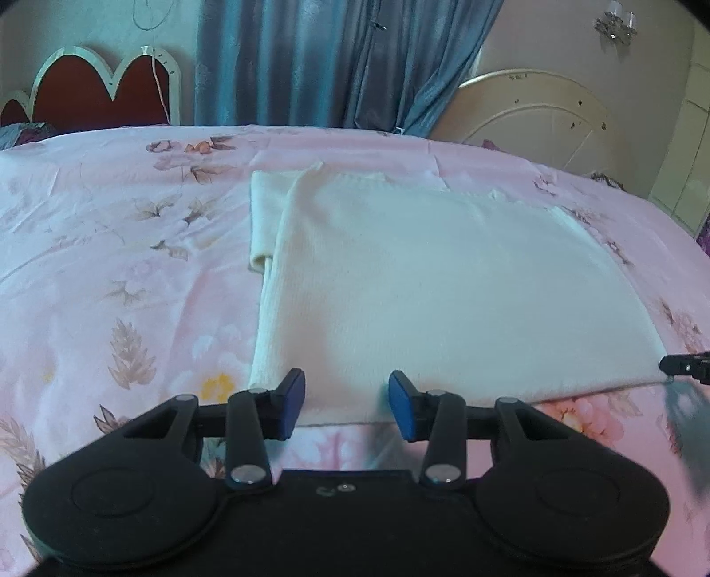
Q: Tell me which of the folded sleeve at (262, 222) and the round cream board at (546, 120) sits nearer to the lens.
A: the folded sleeve
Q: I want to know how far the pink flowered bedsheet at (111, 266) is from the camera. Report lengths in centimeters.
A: about 20 centimeters
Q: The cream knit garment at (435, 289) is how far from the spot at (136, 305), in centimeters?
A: about 20 centimeters
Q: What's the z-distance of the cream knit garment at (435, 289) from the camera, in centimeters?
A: about 23 centimeters
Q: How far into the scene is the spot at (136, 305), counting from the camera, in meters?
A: about 0.18 meters
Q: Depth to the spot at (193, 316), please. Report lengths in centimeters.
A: about 18 centimeters
